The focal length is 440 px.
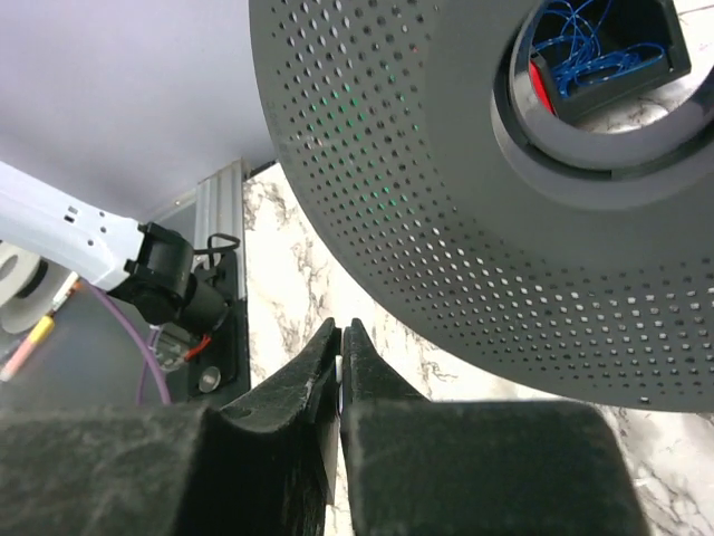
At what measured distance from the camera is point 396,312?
16.6cm

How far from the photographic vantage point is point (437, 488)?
0.030 metres

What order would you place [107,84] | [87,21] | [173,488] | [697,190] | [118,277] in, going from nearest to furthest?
[173,488] < [697,190] < [118,277] < [87,21] < [107,84]

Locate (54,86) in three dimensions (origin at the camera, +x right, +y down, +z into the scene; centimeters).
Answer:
(-41.9, -25.2, 59.1)

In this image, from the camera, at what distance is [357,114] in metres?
0.126

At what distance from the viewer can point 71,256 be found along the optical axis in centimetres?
39.8

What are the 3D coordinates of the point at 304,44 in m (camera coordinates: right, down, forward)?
(-0.016, -0.063, 0.121)

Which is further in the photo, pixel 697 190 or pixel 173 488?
pixel 697 190

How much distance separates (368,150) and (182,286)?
387 millimetres

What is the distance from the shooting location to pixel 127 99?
62.4cm

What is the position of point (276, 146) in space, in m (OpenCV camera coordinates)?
(-0.028, -0.042, 0.147)

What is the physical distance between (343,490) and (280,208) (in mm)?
381

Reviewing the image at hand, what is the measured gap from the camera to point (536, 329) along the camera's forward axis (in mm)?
141

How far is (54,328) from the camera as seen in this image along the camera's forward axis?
73.8 centimetres

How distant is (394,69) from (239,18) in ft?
1.830

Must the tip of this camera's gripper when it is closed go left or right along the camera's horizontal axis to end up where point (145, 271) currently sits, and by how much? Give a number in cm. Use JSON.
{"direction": "left", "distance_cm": 20.8}

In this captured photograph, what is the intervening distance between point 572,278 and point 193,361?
0.499 meters

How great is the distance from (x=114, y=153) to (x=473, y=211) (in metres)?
0.716

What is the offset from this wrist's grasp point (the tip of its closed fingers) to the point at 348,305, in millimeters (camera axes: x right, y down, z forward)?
(-7, 18, 327)

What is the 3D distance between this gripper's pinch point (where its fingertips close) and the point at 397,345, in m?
0.283

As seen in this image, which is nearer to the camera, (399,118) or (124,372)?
(399,118)

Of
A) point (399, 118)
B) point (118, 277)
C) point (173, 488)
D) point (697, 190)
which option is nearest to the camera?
point (173, 488)

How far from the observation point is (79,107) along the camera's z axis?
619 mm

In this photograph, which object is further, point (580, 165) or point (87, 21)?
point (87, 21)

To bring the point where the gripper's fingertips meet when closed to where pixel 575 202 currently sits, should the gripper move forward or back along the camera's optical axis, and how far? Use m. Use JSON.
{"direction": "back", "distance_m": 0.035}

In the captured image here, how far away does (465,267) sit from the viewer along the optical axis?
14.0 cm

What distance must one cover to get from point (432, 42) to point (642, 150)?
58 millimetres
